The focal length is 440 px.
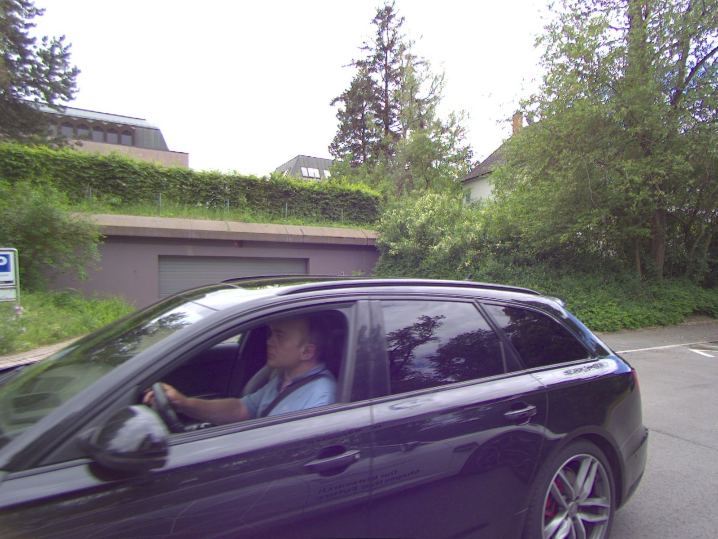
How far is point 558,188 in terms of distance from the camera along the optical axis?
1207cm

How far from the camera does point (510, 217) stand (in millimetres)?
15317

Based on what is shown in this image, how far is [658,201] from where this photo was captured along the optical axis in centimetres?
1436

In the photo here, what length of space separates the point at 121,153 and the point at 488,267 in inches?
529

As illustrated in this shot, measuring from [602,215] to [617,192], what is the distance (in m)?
1.47

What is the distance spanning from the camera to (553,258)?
50.3ft

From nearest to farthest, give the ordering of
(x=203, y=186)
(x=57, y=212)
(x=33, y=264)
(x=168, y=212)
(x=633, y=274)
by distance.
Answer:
(x=57, y=212) → (x=33, y=264) → (x=633, y=274) → (x=168, y=212) → (x=203, y=186)

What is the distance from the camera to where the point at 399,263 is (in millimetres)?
16864

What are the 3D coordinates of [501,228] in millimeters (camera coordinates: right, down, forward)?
(4848, -1327, 14975)

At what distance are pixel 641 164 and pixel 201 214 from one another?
14.3 metres

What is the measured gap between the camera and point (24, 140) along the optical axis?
17.6 meters

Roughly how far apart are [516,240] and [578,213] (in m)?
2.74

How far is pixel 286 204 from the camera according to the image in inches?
755

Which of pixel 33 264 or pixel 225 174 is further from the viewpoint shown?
pixel 225 174

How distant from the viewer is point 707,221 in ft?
52.6

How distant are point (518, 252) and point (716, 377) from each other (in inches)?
309

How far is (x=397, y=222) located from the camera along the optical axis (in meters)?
17.8

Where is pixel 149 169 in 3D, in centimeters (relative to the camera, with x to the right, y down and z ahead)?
(-772, -354, 1648)

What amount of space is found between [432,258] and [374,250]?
501 cm

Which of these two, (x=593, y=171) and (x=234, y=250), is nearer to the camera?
(x=593, y=171)

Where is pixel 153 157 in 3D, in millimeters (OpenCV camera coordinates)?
(-7641, -3996, 16611)

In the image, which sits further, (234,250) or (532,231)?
(234,250)

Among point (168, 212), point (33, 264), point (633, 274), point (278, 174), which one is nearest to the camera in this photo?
point (33, 264)
